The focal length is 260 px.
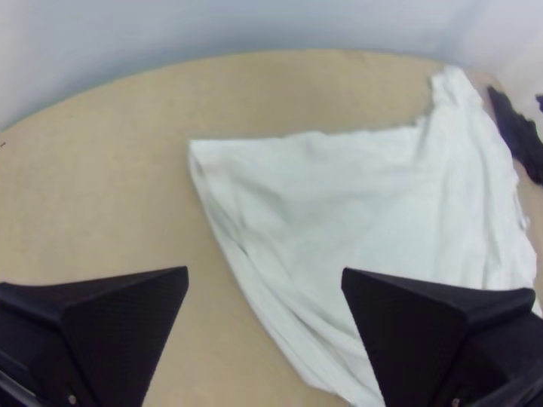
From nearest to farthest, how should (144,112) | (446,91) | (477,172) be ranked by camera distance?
(144,112)
(477,172)
(446,91)

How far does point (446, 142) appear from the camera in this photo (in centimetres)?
34.5

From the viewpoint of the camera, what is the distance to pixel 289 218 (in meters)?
0.263

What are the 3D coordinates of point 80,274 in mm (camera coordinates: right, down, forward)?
(-196, 73, 208)

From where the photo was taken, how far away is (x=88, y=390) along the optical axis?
1.45 inches

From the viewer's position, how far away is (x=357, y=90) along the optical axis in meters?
0.334

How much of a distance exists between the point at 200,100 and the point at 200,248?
0.173 metres

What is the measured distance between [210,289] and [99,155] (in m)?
0.193

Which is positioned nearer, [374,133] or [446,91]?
[374,133]

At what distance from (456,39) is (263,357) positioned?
0.746 metres

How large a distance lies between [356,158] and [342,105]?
0.257 ft

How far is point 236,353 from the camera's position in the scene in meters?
0.217

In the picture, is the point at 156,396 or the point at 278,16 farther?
the point at 278,16

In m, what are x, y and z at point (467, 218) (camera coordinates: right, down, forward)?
(0.296, 0.022, 0.312)

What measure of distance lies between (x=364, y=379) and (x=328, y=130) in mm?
295

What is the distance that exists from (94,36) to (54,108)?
0.385 feet

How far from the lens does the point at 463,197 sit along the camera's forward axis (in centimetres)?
32.1

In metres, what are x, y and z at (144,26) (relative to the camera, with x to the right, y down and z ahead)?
(-0.157, -0.224, 0.241)

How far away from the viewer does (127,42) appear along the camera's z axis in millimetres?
252

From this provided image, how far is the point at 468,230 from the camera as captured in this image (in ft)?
1.007

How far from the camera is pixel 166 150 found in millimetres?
261

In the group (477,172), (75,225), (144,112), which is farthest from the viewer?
(477,172)

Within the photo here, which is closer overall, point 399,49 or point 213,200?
point 213,200
